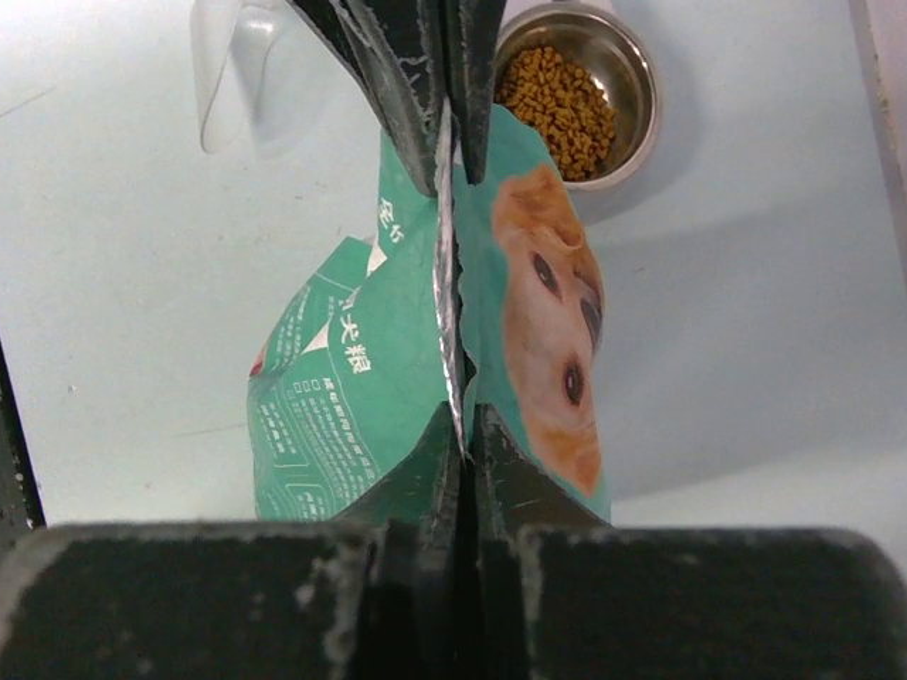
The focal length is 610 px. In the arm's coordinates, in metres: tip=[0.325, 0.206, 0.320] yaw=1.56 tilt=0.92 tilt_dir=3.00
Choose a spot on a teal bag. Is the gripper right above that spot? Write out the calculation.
Teal bag: at (346, 383)
Going straight down, the gripper lands at: (404, 373)
Error right in the image ≈ -0.030 m
Error up in the image ≈ 0.006 m
Image right, in the arm's axes = (cos(yaw), sin(yaw)) = (cos(1.56), sin(1.56)) = (0.011, 1.000)
Image up, in the arm's axes = (-sin(yaw), cos(yaw)) = (-1.000, 0.011)
Move = error right × image right + error up × image up = -0.030 × (0.011, 1.000) + 0.006 × (-1.000, 0.011) = (-0.006, -0.030) m
Target = tip + move = (0.325, 0.206) + (-0.006, -0.030) = (0.319, 0.176) m
Length of the move = √((-0.006)² + (-0.030)²) = 0.031 m
Lined up (within 0.02 m)? 0.031 ≥ 0.02, so no
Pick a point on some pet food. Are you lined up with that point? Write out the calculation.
Pet food: at (550, 95)
Going straight down, the gripper lands at: (404, 373)
Error right in the image ≈ 0.107 m
Error up in the image ≈ 0.204 m
Image right, in the arm's axes = (cos(yaw), sin(yaw)) = (cos(1.56), sin(1.56)) = (0.011, 1.000)
Image up, in the arm's axes = (-sin(yaw), cos(yaw)) = (-1.000, 0.011)
Move = error right × image right + error up × image up = 0.107 × (0.011, 1.000) + 0.204 × (-1.000, 0.011) = (-0.203, 0.109) m
Target = tip + move = (0.325, 0.206) + (-0.203, 0.109) = (0.122, 0.315) m
Length of the move = √((-0.203)² + 0.109²) = 0.230 m
Lined up (within 0.02 m)? 0.230 ≥ 0.02, so no
